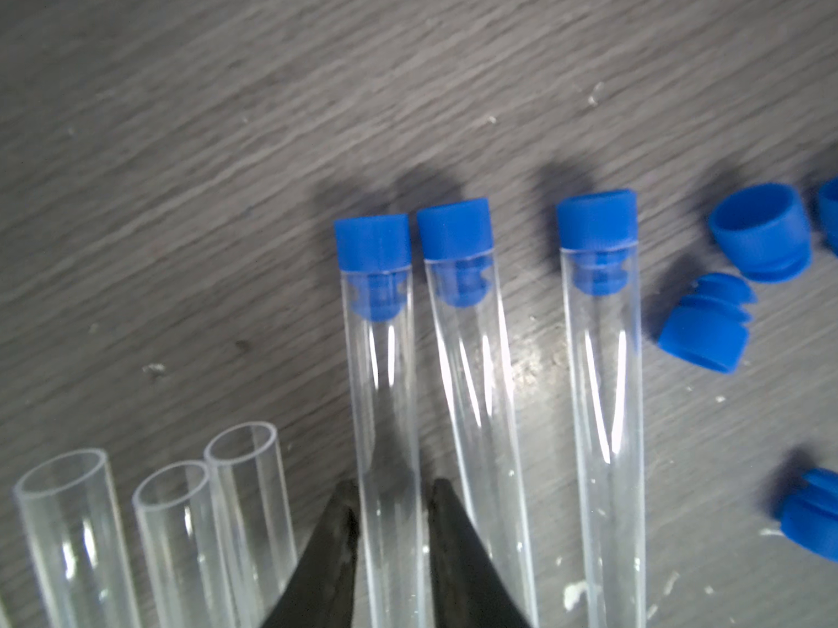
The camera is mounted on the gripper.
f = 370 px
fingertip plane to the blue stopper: 1.0cm
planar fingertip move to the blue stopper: 0.2cm to the left, 6.3cm up
